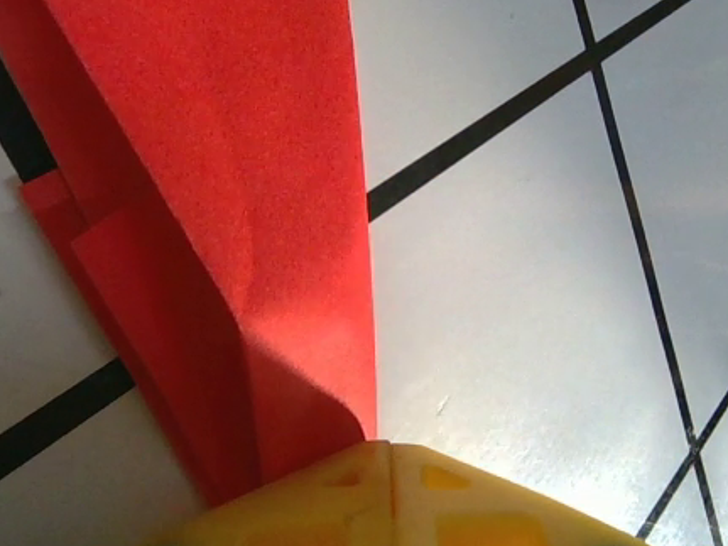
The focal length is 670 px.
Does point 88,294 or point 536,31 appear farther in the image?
point 536,31

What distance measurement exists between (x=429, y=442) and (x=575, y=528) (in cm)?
3.9

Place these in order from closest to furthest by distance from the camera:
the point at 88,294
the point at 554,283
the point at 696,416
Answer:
the point at 88,294
the point at 554,283
the point at 696,416

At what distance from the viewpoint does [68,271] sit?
0.071 m

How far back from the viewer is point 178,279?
75 mm

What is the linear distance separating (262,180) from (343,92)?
1.7cm

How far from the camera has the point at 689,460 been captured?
0.539ft

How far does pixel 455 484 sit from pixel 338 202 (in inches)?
1.48

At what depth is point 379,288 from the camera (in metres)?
0.098

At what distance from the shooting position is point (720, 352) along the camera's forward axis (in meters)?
0.172

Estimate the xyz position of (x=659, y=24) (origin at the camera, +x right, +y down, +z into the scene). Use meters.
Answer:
(0.065, -0.055, 0.143)

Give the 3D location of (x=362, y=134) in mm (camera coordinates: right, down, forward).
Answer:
(0, -20, 94)

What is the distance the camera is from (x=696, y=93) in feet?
0.511

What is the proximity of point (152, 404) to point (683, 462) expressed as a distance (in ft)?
0.445

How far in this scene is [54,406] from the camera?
7.1cm

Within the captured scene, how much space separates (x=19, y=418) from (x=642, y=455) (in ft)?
0.421

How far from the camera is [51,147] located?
0.068 meters

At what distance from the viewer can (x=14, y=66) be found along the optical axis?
2.58 inches

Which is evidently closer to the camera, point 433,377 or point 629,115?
point 433,377

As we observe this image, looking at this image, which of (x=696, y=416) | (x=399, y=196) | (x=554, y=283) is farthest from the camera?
(x=696, y=416)

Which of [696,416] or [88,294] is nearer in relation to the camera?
[88,294]

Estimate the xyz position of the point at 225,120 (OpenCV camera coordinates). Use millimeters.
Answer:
(-16, -18, 77)

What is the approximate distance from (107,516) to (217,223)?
35 mm
